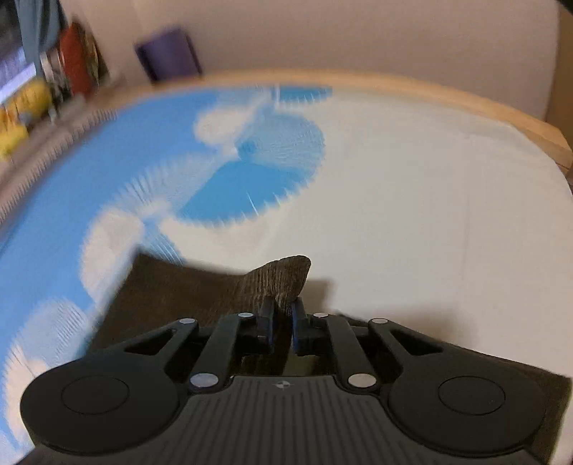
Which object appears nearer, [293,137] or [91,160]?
[293,137]

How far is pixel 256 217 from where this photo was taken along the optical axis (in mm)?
289

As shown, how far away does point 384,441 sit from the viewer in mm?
37

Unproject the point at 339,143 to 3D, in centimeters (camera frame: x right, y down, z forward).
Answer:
(7.4, -13.2, 34.0)

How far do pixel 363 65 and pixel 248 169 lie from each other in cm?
63.6

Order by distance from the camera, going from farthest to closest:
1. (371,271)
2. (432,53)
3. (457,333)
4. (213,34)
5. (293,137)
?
(213,34), (432,53), (293,137), (371,271), (457,333)

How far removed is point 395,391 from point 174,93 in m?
0.817

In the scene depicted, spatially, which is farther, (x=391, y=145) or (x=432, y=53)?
(x=432, y=53)

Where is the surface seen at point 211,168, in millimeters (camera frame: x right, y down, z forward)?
(-106, -104, 367)

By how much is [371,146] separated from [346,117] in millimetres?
92

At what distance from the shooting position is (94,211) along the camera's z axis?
387mm

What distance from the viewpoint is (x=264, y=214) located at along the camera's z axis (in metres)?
0.290

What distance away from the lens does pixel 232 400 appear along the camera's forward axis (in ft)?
0.165

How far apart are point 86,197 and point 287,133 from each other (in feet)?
1.379

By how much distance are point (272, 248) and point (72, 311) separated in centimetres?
28.6

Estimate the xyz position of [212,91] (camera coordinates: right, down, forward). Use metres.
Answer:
(-0.182, -0.370, 0.573)

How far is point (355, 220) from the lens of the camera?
10.14 inches

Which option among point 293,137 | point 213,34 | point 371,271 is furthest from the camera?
point 213,34

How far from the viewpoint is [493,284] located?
18.2cm

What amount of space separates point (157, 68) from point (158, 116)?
1.458 feet

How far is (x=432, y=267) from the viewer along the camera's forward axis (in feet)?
0.685

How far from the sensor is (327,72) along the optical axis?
0.429 m

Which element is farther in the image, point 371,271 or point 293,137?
point 293,137
